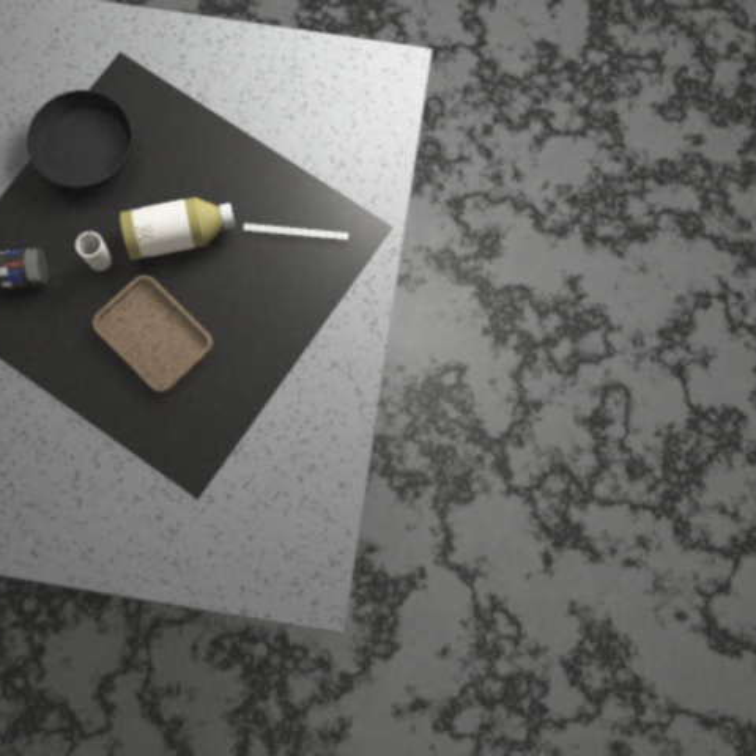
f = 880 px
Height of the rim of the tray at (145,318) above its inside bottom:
0.9 centimeters
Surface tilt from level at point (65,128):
0°
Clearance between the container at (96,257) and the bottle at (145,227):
2.7 centimeters
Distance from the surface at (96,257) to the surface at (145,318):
9.6 centimeters
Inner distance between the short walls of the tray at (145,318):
12.4 centimeters
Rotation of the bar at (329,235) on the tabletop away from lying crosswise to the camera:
5°
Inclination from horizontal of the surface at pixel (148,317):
0°
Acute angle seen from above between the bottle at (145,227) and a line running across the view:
13°
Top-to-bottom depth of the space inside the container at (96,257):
5.4 centimeters
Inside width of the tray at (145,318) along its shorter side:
8.7 centimeters
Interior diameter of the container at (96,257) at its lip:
2.9 centimeters
